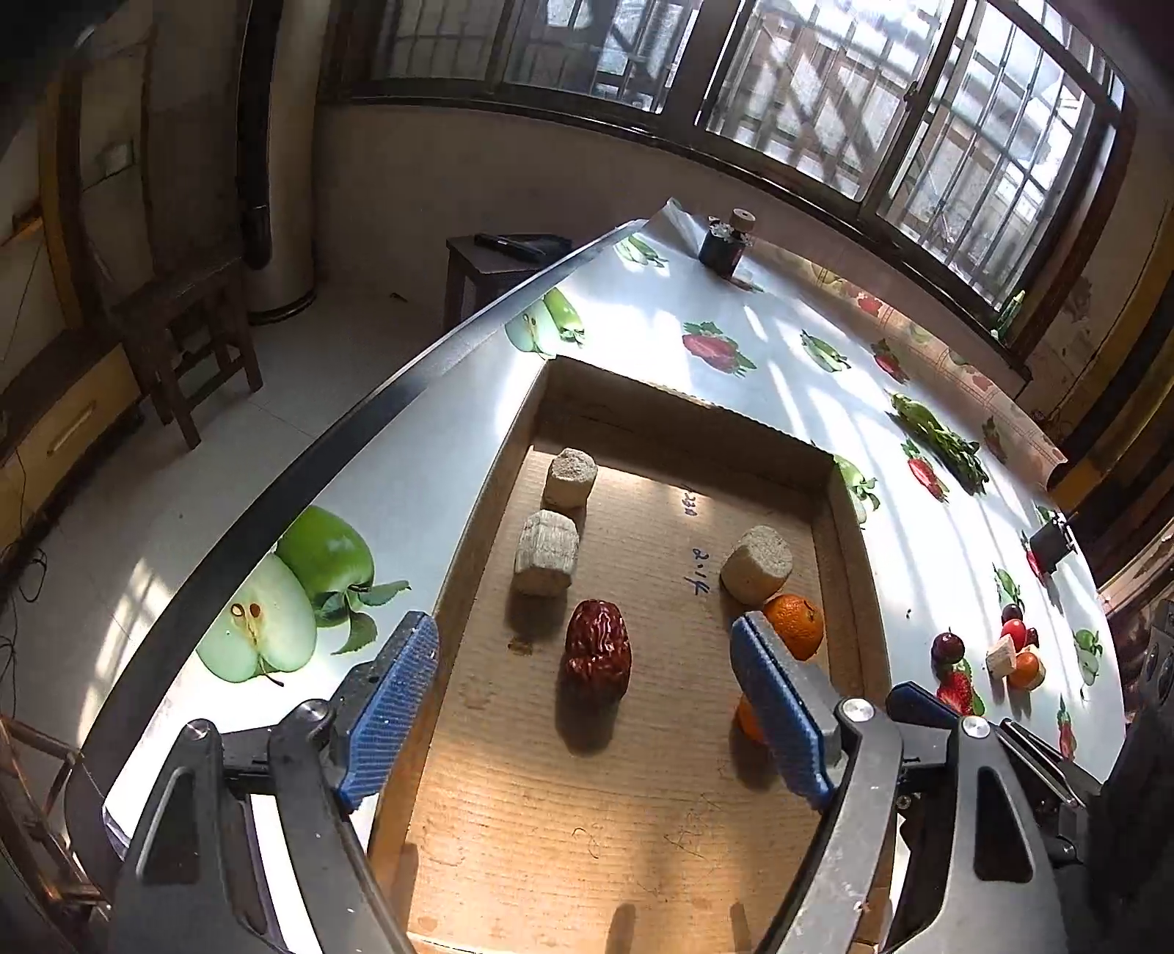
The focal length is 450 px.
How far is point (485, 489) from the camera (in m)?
0.184
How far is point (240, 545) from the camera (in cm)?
16.1
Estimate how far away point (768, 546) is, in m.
0.209
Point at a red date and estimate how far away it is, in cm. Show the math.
Location: (596, 650)
Opposite edges: (564, 648), (632, 655)
Apparent span = sqrt((632 - 564)^2 + (655 - 648)^2) = 68 px
True span: about 2.6 cm
Distance from the camera = focal length * true span / apparent span = 450 * 2.6 / 68 = 17.2 cm
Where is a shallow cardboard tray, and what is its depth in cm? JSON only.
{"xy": [844, 514], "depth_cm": 24.6}
